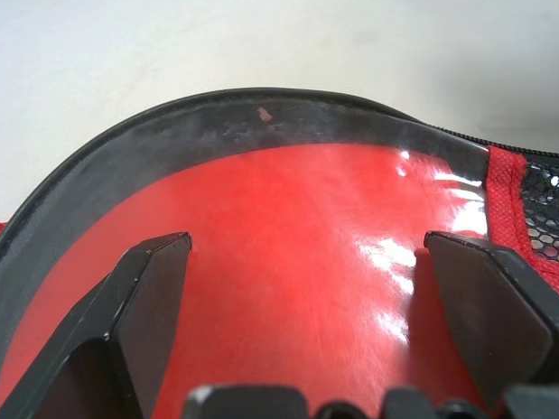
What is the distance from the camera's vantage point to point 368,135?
0.463 ft

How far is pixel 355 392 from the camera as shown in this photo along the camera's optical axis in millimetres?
84

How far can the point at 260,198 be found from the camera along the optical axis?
124 mm

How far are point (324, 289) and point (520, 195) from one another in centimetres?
7.6

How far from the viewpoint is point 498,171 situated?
0.405ft

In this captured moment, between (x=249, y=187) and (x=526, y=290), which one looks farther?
(x=249, y=187)

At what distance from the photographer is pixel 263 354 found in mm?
94

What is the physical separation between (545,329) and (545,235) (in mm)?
66

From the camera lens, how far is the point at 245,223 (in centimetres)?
11.8

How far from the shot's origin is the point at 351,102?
0.143 metres

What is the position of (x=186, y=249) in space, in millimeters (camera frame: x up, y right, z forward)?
(-11, -26, 98)

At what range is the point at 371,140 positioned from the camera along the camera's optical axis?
140mm

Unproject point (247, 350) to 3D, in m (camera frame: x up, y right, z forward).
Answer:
(-0.038, -0.008, 0.095)

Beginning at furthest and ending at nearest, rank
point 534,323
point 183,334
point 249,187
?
point 249,187 > point 183,334 > point 534,323

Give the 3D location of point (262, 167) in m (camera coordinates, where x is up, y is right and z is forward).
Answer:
(0.015, -0.006, 0.133)

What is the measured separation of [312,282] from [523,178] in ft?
0.269

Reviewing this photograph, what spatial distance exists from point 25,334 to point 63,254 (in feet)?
0.080

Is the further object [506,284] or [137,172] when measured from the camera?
[137,172]

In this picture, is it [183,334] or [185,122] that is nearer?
[183,334]

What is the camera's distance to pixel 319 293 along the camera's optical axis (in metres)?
0.102

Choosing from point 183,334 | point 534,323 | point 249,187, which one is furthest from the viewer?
point 249,187

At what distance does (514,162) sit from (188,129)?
11.8 centimetres

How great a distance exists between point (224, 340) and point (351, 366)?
3.4cm
